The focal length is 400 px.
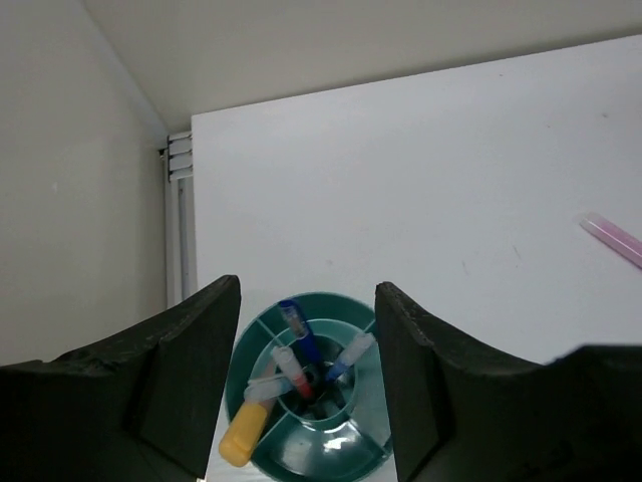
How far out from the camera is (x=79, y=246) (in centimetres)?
33.7

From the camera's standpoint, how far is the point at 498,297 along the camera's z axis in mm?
427

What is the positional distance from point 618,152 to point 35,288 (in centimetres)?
65.1

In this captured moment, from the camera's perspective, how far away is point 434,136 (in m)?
0.540

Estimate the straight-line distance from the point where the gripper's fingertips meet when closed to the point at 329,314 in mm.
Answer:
228

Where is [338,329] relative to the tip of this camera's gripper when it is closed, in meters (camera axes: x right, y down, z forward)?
(0.023, 0.064, 0.224)

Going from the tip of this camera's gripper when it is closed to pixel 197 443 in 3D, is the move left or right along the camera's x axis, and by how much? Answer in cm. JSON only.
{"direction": "left", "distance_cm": 2.7}

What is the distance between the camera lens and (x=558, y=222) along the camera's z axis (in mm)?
466

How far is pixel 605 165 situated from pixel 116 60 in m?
0.636

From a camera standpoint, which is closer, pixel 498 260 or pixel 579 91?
pixel 498 260

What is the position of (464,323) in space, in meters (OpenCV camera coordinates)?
(0.152, 0.084, 0.416)

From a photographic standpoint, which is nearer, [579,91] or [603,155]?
[603,155]

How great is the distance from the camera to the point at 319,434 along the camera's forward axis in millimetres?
333

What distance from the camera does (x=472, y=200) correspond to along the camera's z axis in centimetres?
48.8

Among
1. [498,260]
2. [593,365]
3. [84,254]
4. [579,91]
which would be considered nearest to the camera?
[593,365]

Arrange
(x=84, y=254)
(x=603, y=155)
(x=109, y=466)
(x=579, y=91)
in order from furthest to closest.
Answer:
(x=579, y=91) > (x=603, y=155) > (x=84, y=254) > (x=109, y=466)

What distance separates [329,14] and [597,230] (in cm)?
41.7

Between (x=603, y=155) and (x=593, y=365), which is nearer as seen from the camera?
(x=593, y=365)

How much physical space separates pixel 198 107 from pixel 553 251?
20.24 inches

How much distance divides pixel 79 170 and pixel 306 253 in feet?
0.806

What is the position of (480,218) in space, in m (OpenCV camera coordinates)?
(0.193, -0.032, 0.475)

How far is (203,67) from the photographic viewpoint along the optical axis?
1.730ft

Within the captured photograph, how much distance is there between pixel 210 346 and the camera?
0.376ft

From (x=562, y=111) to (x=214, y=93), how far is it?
0.495 meters

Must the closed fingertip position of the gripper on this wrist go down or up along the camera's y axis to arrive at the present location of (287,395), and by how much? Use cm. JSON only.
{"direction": "down", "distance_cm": 9.3}

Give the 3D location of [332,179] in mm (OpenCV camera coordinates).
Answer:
(15, -85, 517)

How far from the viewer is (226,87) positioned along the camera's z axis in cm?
56.3
